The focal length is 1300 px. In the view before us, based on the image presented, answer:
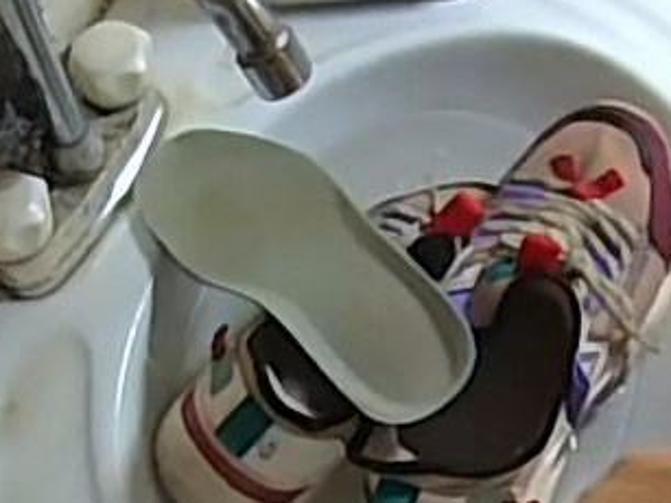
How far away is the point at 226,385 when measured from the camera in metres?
0.579

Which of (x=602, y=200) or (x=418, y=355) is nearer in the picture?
(x=418, y=355)

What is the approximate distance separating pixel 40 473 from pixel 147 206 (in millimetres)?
154

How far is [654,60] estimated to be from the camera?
677 millimetres

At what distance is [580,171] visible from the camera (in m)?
0.631

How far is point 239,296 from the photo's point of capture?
596 mm

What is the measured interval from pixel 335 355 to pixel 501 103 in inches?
8.93

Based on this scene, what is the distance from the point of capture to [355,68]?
0.703 metres

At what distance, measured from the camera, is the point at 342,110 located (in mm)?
716

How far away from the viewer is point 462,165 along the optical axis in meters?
0.733

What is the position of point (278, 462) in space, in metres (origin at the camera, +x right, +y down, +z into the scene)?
(-0.025, 0.094, 0.577)

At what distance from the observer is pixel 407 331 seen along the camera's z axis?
547mm

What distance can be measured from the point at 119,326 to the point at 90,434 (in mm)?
54

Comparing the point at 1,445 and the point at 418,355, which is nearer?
the point at 418,355

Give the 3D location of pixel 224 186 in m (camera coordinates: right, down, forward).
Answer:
(-0.056, -0.032, 0.646)

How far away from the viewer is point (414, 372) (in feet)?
1.763

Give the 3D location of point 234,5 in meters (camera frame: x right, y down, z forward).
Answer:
(-0.036, -0.087, 0.460)

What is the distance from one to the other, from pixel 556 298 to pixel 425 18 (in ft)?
0.737

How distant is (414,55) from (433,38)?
0.014 meters

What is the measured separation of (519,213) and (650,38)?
0.136m
